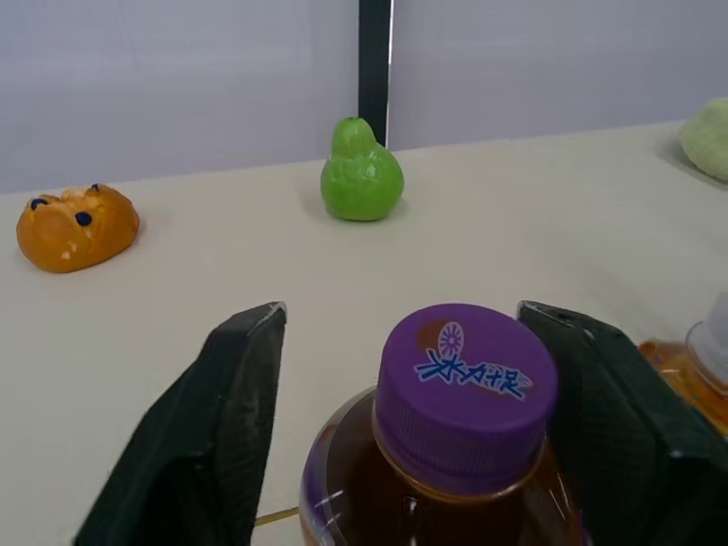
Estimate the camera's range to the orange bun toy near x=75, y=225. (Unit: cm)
Its depth is about 33.0 cm.
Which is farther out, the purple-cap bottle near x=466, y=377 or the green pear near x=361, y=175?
The green pear, it's more distant.
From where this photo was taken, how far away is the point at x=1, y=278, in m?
Estimated at 0.331 m.
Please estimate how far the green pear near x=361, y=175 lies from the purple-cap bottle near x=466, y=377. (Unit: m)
Best guess: 0.324 m.
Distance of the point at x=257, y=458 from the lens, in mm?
77 mm, roughly.
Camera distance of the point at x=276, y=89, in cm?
Around 62.3 cm.
